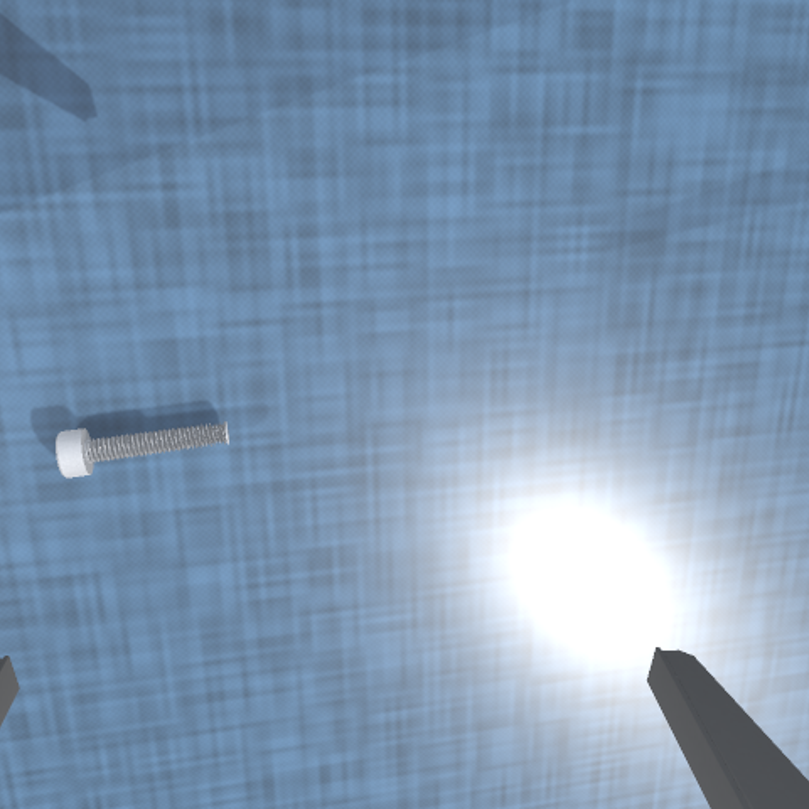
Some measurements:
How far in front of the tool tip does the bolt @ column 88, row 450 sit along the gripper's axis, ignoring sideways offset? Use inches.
Roughly 4.3 in ahead of the tips.
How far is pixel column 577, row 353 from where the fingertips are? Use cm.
Approximately 17.7 cm.
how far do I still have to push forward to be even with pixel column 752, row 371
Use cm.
16.2 cm ahead.
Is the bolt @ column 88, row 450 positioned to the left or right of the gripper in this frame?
From what I can see, left.
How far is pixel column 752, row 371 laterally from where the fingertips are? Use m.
It's 0.162 m right.
